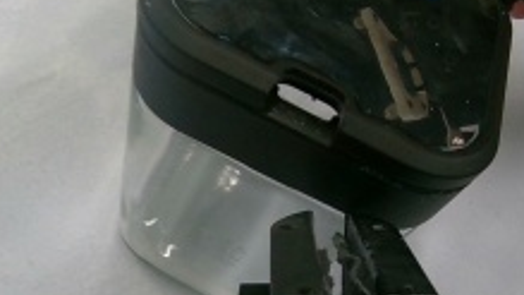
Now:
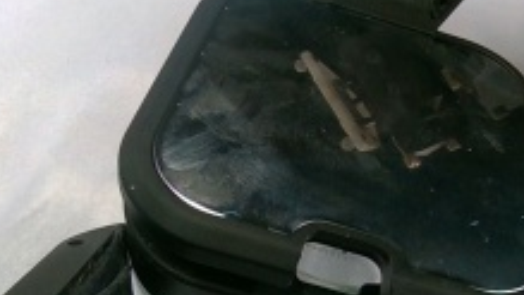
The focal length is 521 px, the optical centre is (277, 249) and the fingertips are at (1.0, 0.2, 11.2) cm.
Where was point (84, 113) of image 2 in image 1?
[104, 8]
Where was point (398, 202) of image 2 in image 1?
[365, 65]
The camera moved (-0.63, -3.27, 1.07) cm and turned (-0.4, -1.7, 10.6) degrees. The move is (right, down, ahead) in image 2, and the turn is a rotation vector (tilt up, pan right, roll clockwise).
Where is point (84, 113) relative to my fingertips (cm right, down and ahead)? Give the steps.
In image 1: (104, 8)
Lens distortion: small
Corrected for the turn = (104, 8) rotated by (0.4, 1.7, -10.6) degrees = (79, 40)
Shift in y = 40 - 113 = -73 px
Pixels from centre = 40 - 249 = -209 px
Depth = (focal length * move down - pixels from centre * move ahead) / shift = (521 * (-3.27) - (-209) * 1.07) / (-73) = (-1703.67 - (-223.63)) / (-73) = -1480.04 / (-73) = 20.3 cm
Right of the camera = (x - centre x) * depth / focal length = (84 - 277) * 20.3 / 521 = -7.5 cm
Down from the camera = (y - centre y) * depth / focal length = (113 - 249) * 20.3 / 521 = -5.3 cm
From the fingertips = (right, down, depth) - fingertips = (-7.5, -5.3, 20.3) - (1.0, 0.2, 11.2) = (-8.5, -5.5, 9.1) cm
Between the fingers? no
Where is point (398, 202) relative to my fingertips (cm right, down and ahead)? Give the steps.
In image 1: (365, 65)
Lens distortion: small
Corrected for the turn = (365, 65) rotated by (0.4, 1.7, -10.6) degrees = (345, 45)
Shift in y = 45 - 202 = -157 px
Pixels from centre = 45 - 249 = -204 px
Depth = (focal length * move down - pixels from centre * move ahead) / shift = (521 * (-3.27) - (-204) * 1.07) / (-157) = (-1703.67 - (-218.28)) / (-157) = -1485.39 / (-157) = 9.5 cm
Right of the camera = (x - centre x) * depth / focal length = (398 - 277) * 9.5 / 521 = 2.2 cm
Down from the camera = (y - centre y) * depth / focal length = (202 - 249) * 9.5 / 521 = -0.9 cm
From the fingertips = (right, down, depth) - fingertips = (2.2, -0.9, 9.5) - (1.0, 0.2, 11.2) = (1.2, -1.1, -1.7) cm
Between the fingers? maybe
